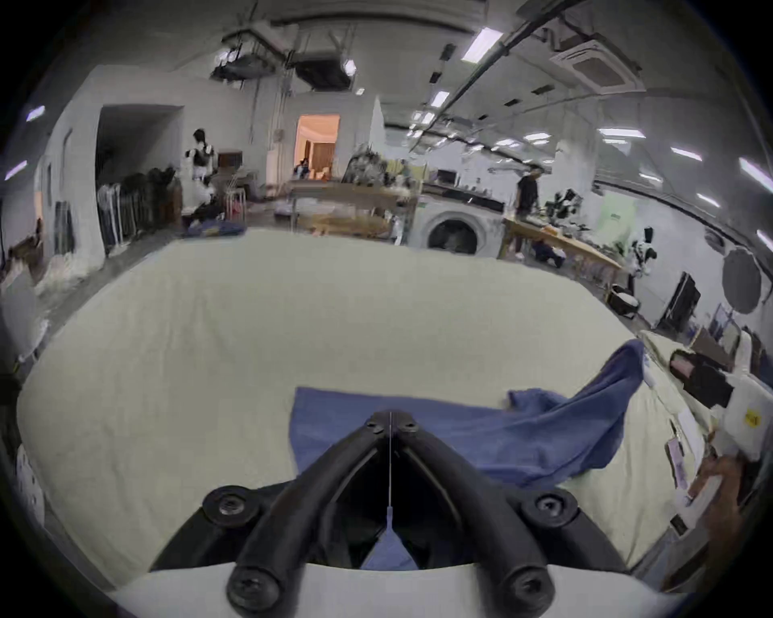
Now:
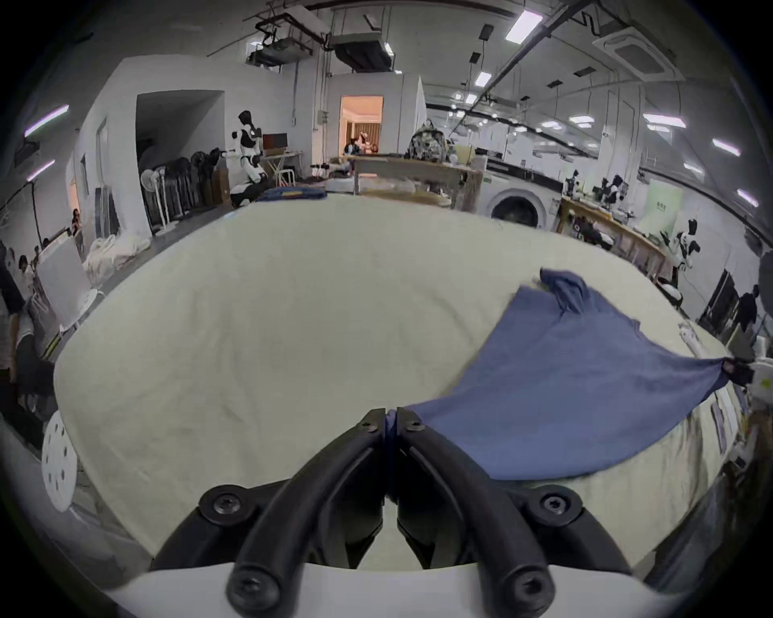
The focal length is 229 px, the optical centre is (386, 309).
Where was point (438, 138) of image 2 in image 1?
[374, 162]
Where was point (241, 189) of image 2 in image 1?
[191, 210]
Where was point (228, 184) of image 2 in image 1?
[181, 203]
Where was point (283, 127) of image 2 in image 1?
[239, 145]
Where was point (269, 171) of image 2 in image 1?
[221, 191]
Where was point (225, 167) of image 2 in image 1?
[179, 185]
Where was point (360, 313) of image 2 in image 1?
[213, 392]
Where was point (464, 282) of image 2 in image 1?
[337, 346]
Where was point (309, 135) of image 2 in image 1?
[265, 154]
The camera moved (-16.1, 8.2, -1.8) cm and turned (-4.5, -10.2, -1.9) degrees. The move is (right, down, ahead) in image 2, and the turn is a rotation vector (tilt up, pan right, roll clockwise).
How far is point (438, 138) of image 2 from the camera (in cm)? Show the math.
Match in image 1: (374, 162)
Lens distortion: too large to triangulate
Depth by eye ≈ 128.0 cm
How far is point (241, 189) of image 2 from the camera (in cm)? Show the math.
Match in image 1: (191, 210)
Lens distortion: too large to triangulate
Depth by eye ≈ 267.7 cm
